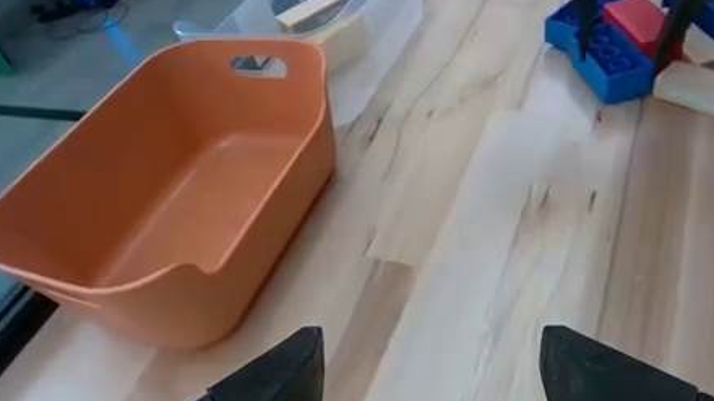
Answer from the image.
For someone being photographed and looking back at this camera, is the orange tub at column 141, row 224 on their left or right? right
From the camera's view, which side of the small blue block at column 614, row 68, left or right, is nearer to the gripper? left
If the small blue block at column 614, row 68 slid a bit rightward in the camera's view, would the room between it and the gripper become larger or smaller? larger
